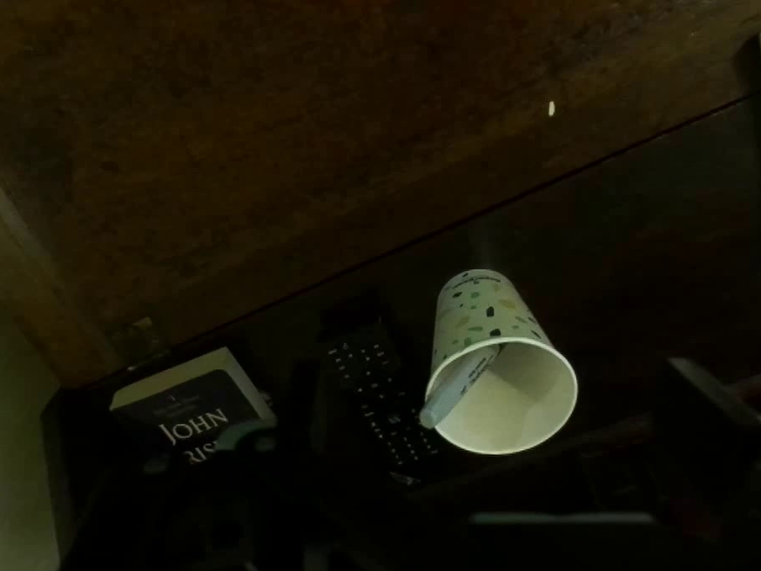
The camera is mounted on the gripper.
Give me the range from the camera to the black remote. Use millimetres. Just the number.
471
the cup how wide
Use millimetres. Just the number.
84
Straight-line distance, the black remote seen at (378,395) to the cup seen at (483,316) (millimetres)? Just the number.
133
